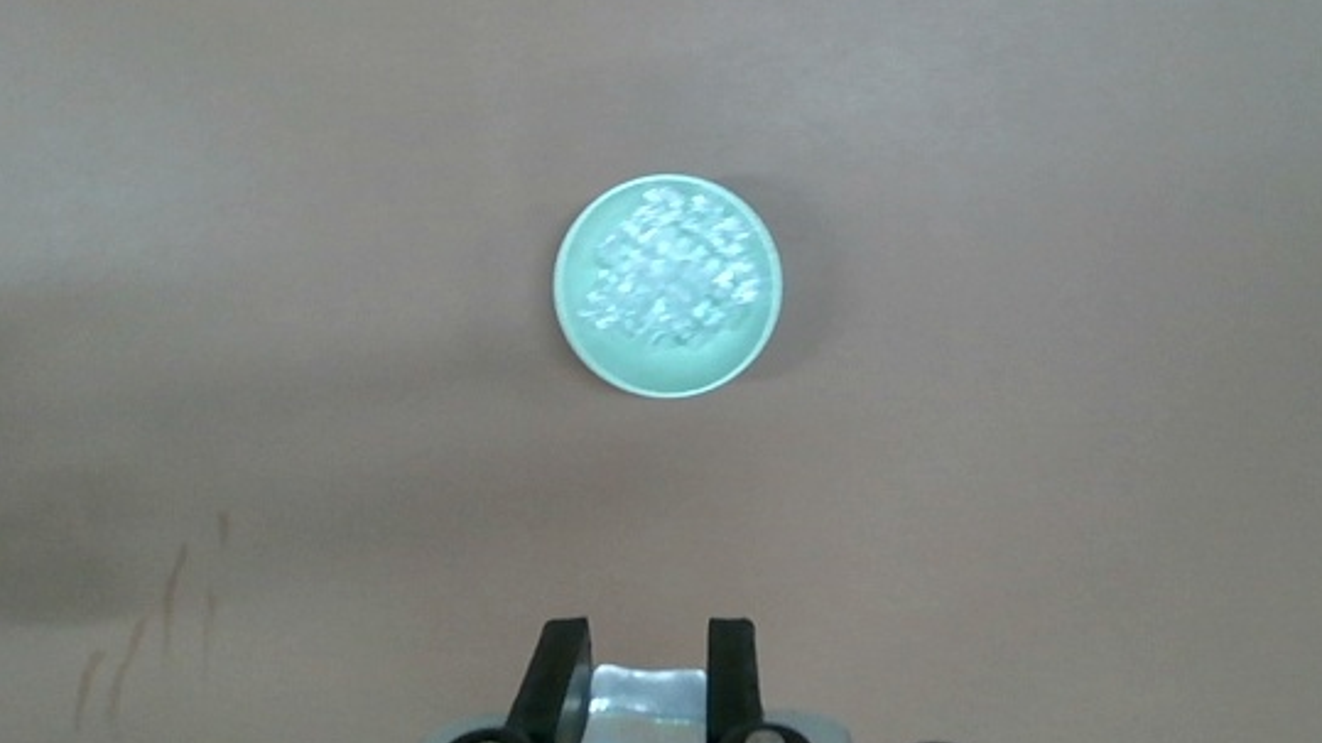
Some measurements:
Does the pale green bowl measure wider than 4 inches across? yes
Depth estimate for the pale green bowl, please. about 23.6 inches
